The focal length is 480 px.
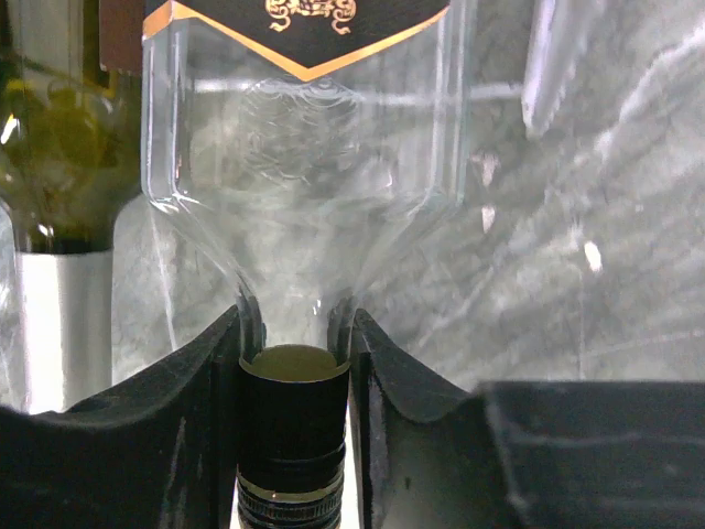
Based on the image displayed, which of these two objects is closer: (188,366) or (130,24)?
(188,366)

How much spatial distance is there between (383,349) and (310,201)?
0.05 metres

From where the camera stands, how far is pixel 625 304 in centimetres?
14.4

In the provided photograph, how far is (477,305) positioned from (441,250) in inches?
0.82

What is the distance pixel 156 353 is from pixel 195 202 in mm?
92

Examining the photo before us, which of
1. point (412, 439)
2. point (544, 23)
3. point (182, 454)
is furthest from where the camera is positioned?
point (544, 23)

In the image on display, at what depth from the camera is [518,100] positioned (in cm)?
14.5

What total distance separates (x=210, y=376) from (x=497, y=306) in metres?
0.10

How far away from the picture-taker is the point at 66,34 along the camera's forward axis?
11.5 cm

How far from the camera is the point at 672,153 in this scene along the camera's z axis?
0.447 ft

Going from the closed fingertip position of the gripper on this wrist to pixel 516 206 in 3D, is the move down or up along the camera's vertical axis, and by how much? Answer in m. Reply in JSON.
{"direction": "up", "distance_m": 0.036}

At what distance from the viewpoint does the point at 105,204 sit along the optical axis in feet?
0.46

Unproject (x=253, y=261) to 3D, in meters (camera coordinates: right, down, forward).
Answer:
(-0.028, -0.001, 0.133)

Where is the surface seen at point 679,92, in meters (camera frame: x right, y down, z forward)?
(0.088, -0.047, 0.134)

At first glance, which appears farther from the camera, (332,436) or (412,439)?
(332,436)

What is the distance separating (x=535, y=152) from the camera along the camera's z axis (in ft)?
0.48

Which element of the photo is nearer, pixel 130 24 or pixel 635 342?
pixel 130 24

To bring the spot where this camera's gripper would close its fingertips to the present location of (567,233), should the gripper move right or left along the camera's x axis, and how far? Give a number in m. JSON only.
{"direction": "right", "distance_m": 0.080}

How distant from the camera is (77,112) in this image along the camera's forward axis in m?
0.12

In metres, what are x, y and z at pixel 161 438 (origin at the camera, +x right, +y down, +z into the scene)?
(-0.027, 0.025, 0.066)

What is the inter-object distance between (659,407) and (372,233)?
0.340 feet

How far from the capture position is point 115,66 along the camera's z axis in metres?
0.12

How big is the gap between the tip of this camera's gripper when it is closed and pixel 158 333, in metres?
0.08

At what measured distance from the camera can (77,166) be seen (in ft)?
0.42

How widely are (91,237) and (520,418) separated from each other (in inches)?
5.65

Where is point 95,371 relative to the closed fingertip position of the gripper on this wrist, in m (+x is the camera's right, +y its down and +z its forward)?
(-0.069, 0.018, 0.003)

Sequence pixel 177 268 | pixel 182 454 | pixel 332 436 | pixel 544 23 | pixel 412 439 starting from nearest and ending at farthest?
pixel 412 439
pixel 182 454
pixel 332 436
pixel 544 23
pixel 177 268
